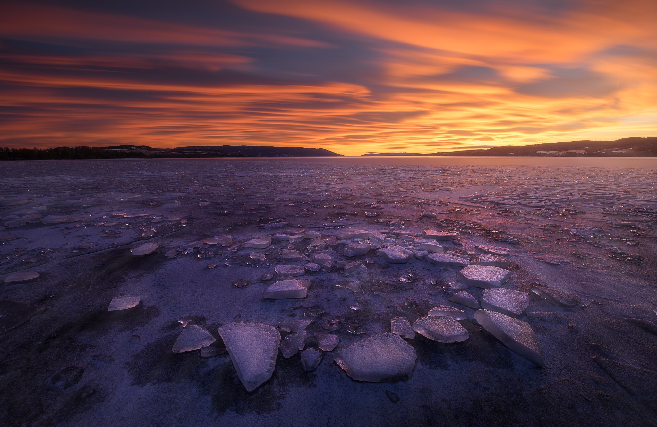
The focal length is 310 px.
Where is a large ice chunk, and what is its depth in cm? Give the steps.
Location: (378, 359)
Opposite edges: (335, 360), (416, 356)
Size in the image = √((416 - 335)² + (360 - 356)²) = 81 px
Physical size ≈ 35.0 cm
Distance from the camera = focal length × physical size / size in the image = 310 × 35.0 / 81 = 134.0 cm
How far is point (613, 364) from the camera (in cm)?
130.7
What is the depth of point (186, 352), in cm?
138.8
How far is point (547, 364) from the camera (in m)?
1.316
